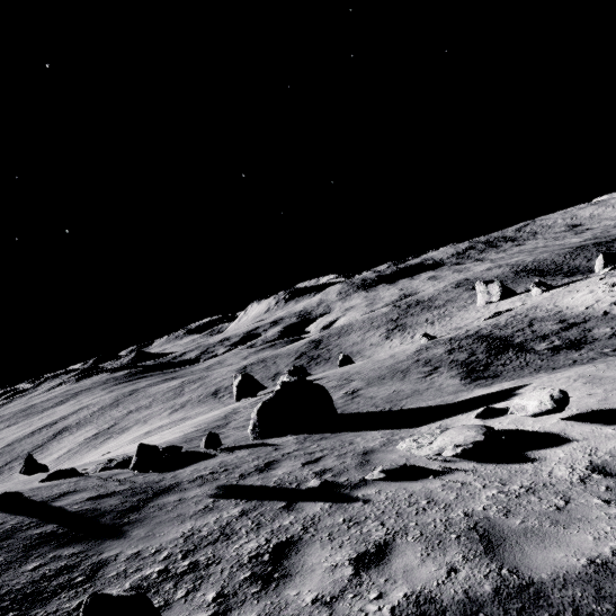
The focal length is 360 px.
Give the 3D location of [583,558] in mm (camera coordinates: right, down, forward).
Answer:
(2303, 2104, 3139)

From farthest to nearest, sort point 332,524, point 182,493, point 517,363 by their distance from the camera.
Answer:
point 517,363
point 182,493
point 332,524

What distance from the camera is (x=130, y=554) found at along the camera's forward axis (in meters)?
4.42

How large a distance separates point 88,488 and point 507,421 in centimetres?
907

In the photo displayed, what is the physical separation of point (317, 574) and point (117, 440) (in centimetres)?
5942

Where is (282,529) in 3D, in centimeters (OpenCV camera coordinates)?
(-34, 281, 455)

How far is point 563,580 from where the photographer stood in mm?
2931

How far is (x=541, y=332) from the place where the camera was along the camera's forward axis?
79.1 feet

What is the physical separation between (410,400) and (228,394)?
5196 centimetres

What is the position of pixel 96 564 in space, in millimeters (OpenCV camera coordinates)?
(-2576, 3127, 4259)

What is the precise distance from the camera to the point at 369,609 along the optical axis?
285cm

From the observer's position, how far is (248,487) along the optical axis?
6523 millimetres

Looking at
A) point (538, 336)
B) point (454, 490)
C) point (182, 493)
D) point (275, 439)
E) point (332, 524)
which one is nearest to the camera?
point (332, 524)

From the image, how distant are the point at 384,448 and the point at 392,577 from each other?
4822 millimetres

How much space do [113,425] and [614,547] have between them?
79642mm

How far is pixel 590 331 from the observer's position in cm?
2167

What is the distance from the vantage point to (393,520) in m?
4.35

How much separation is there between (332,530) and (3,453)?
4066 inches

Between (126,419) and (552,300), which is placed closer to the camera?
(552,300)

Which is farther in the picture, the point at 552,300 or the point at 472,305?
the point at 472,305

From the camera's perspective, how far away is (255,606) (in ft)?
10.1

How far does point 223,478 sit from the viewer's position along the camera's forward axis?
24.1 feet

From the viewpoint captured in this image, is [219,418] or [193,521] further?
[219,418]
